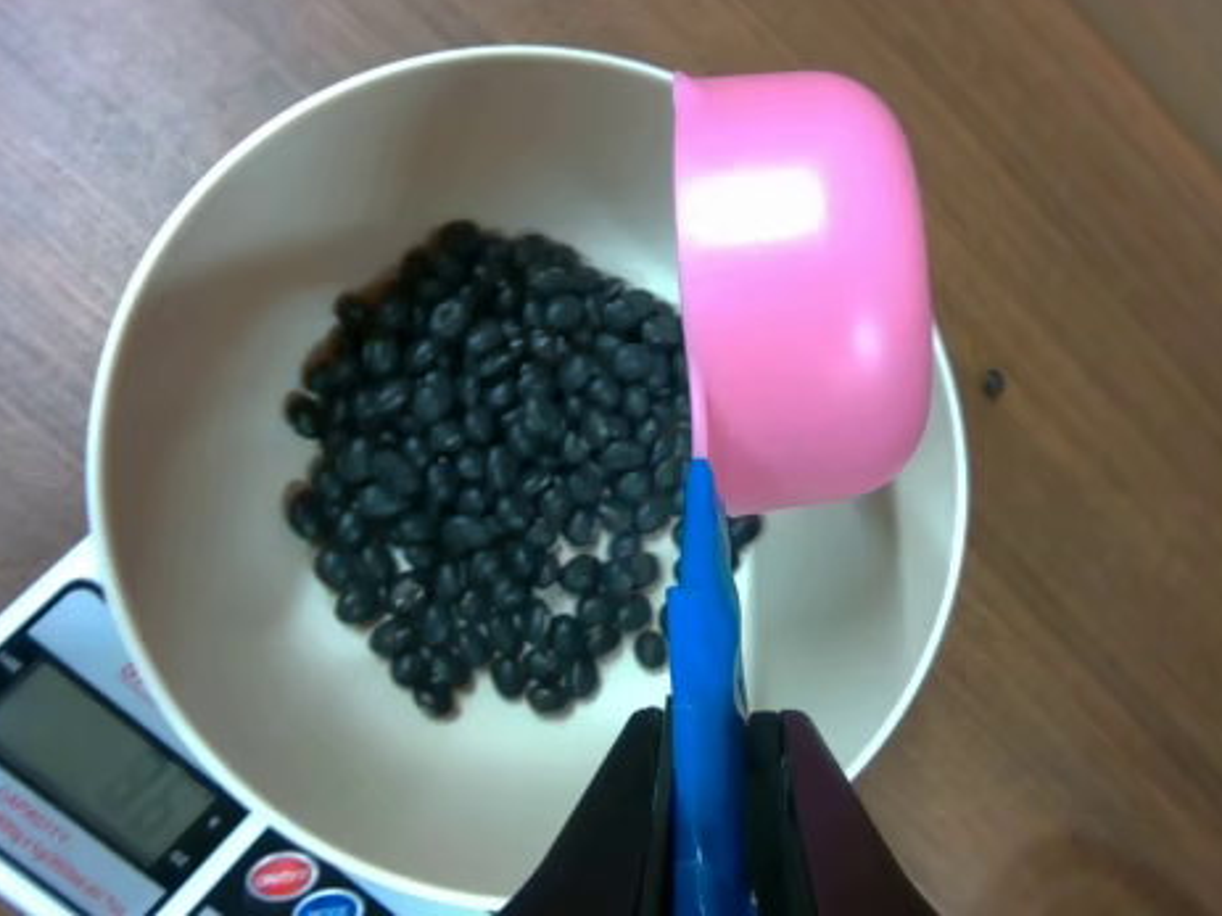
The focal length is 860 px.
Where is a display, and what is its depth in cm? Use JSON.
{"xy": [62, 740], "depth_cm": 19.6}
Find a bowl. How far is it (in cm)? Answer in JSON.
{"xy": [508, 138], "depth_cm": 19.7}
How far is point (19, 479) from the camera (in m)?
0.22
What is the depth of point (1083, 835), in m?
0.30
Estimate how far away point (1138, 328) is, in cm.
35.8
